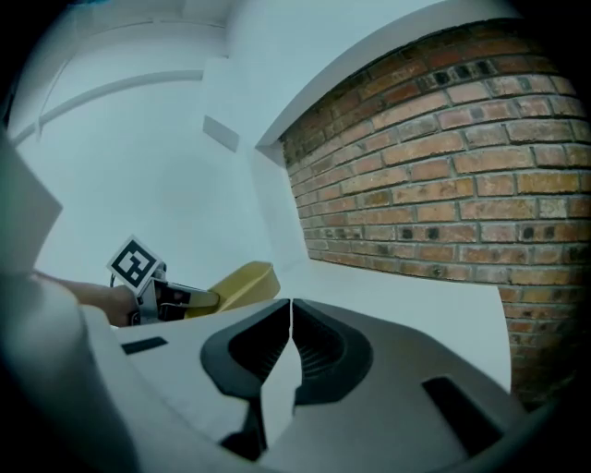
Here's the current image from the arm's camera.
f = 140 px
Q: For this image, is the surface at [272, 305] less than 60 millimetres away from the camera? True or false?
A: False
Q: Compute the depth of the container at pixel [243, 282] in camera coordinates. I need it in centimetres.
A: 27.7 centimetres
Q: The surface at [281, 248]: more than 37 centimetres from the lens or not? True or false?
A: True
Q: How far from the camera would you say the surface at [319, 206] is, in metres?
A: 0.612 metres
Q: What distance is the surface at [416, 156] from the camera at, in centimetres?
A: 27.6 centimetres
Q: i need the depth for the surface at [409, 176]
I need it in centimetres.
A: 30.9 centimetres
